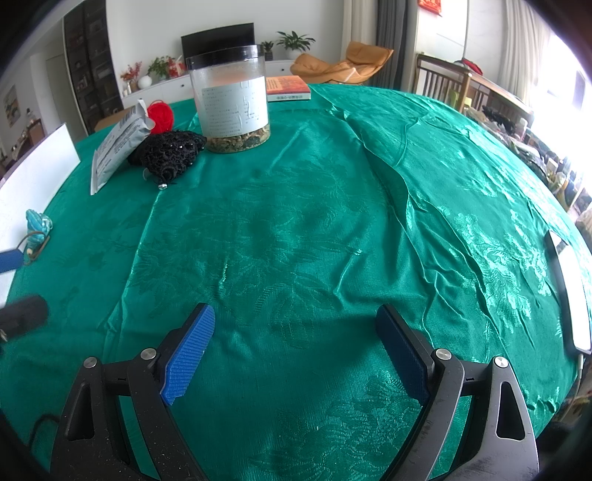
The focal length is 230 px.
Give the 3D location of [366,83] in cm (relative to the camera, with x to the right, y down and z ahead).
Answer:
(83.1, -179.9, 202.1)

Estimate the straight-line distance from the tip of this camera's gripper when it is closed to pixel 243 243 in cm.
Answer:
5.5

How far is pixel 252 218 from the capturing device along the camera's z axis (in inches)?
6.57

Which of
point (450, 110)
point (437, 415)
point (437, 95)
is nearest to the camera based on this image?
point (437, 415)

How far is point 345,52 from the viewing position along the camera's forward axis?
1.83 meters

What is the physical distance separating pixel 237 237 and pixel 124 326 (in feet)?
0.33

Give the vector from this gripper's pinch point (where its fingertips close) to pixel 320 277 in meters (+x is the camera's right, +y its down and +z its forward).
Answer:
(0.015, -0.017, 0.004)

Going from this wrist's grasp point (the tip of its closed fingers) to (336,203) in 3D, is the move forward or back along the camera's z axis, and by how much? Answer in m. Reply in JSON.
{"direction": "forward", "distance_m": 0.046}

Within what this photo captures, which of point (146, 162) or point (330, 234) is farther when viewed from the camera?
point (146, 162)

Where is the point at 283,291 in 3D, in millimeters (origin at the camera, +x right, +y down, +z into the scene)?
(-5, 27, 128)

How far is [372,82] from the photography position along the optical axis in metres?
1.98

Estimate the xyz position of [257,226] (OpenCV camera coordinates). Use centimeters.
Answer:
(-2.4, -1.2, 16.1)

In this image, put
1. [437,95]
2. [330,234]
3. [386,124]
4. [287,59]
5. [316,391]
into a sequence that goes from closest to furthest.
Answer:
[316,391]
[330,234]
[386,124]
[437,95]
[287,59]

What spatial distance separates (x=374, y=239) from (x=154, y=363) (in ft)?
0.47

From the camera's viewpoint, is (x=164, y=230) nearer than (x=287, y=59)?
Yes

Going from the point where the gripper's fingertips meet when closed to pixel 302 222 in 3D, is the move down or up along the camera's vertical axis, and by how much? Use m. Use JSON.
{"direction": "up", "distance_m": 0.052}

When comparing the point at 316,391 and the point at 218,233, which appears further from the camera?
the point at 218,233

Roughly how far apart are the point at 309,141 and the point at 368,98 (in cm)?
28.9

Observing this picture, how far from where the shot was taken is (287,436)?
78mm

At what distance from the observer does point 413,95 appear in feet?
1.61

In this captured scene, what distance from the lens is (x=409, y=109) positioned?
375 millimetres

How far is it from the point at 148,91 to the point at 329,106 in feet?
9.49

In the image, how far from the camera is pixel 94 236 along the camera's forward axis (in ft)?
0.53

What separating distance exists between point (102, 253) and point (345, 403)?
0.685 ft

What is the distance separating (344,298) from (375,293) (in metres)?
0.02

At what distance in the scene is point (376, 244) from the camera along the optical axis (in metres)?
0.15

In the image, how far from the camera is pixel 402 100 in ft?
1.41
